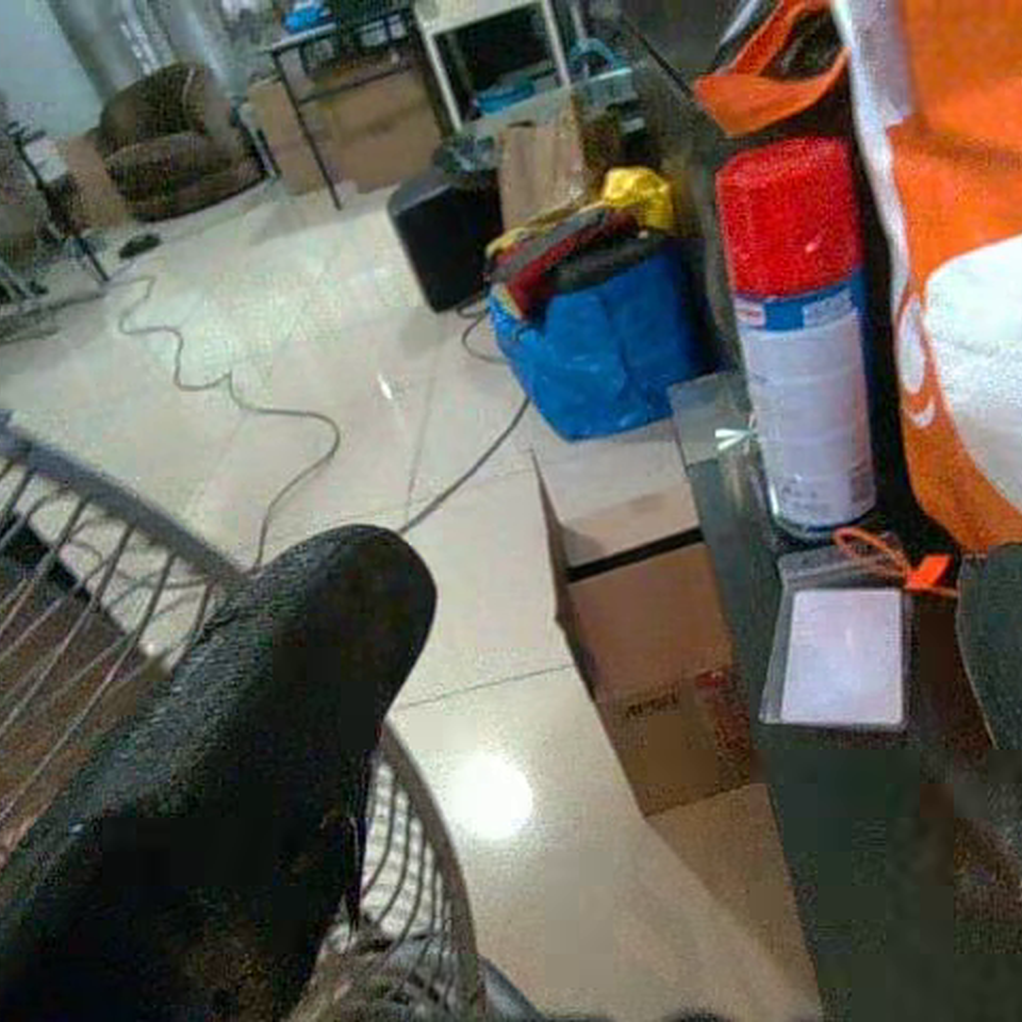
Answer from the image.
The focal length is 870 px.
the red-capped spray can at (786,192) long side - 0.19m
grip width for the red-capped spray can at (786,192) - 0.06m
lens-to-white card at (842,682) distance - 0.40m
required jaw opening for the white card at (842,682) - 0.05m
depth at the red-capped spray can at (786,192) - 0.36m
